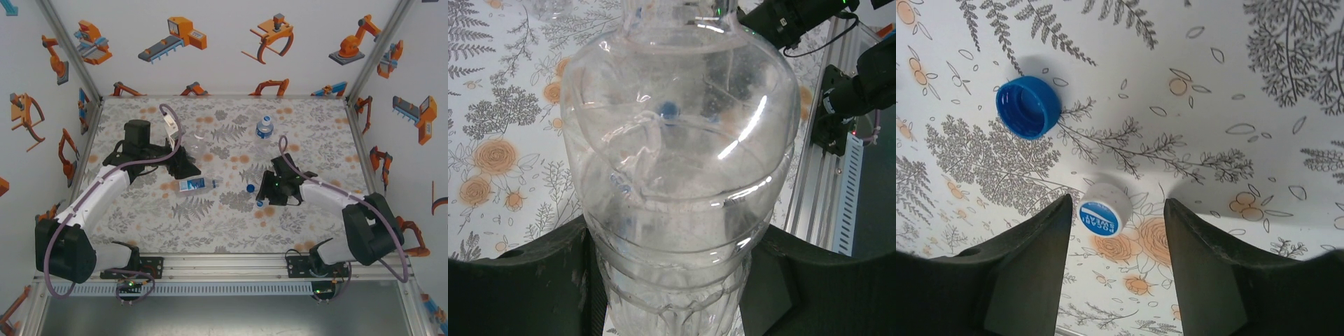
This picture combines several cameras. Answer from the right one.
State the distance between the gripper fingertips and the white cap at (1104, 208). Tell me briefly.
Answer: The gap between the jaw tips and the white cap at (1104, 208) is about 0.9 cm.
